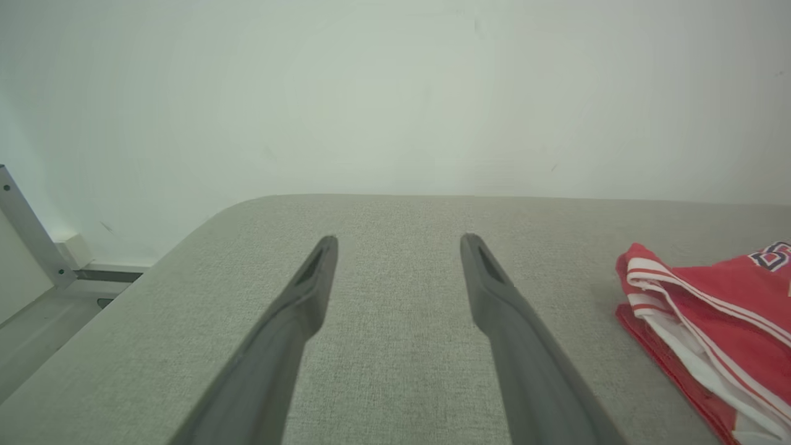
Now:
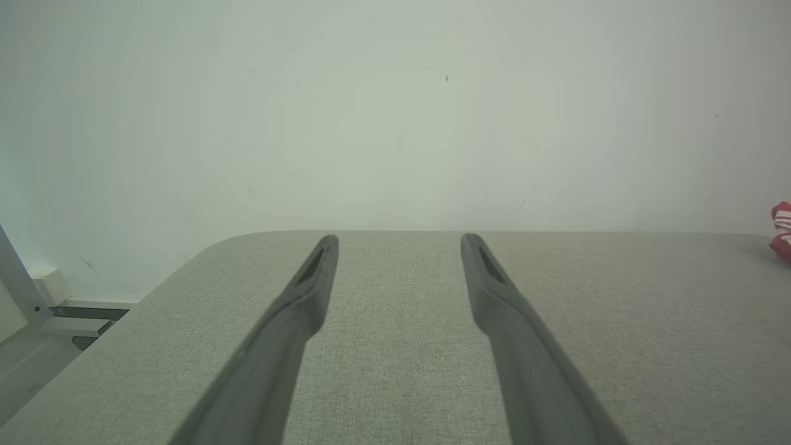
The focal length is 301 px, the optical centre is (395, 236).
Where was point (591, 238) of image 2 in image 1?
[633, 204]
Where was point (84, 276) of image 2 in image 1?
[104, 240]
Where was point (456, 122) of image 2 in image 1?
[487, 75]
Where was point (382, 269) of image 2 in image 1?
[406, 233]
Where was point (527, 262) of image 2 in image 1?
[565, 228]
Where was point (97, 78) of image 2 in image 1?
[101, 30]
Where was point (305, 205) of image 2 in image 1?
[321, 167]
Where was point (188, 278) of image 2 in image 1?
[202, 240]
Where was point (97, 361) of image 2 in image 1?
[110, 324]
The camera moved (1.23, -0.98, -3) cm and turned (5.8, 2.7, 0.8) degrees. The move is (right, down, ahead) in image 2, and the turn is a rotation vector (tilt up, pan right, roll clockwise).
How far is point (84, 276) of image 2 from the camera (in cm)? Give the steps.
Same point in image 1: (104, 240)
Lens distortion: too large to triangulate
Depth ≈ 74.6 cm
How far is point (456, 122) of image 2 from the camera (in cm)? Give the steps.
Same point in image 1: (487, 75)
Lens distortion: small
Without the rotation = (487, 75) rotated by (-5.8, -2.7, -0.8) degrees = (466, 113)
Disparity in x = 466 - 456 = 10 px
Pixels from centre = 466 - 395 = 71 px
Depth = (focal length · move right - pixels from centre · move ahead) / disparity = (301 · 1.23 - 71 · (-3)) / 10 = (370.23 - (-213)) / 10 = 583.23 / 10 = 58.3 cm
